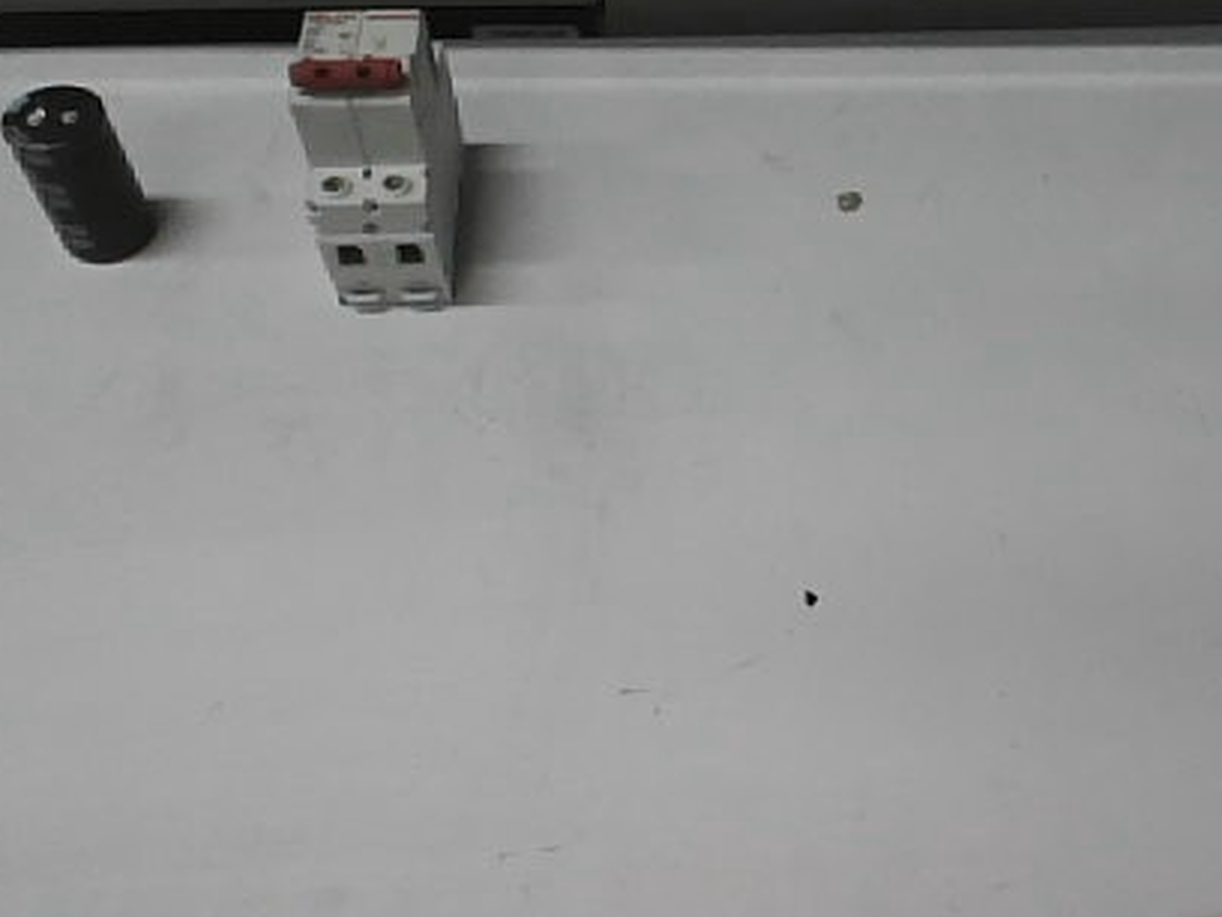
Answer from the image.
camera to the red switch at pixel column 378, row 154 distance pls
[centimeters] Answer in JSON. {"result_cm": 44.0}
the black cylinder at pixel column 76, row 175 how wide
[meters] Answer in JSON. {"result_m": 0.029}
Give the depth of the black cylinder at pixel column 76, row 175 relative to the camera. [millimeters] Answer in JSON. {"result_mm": 450}
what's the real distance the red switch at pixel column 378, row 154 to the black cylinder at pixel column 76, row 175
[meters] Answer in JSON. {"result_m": 0.095}
